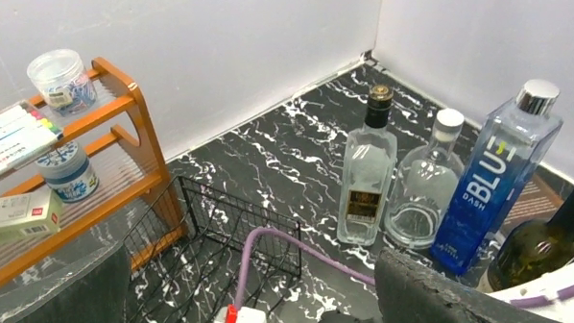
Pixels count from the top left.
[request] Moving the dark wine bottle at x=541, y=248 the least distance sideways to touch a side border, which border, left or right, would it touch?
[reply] Right.
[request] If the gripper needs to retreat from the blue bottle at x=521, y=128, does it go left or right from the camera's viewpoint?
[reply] Left.
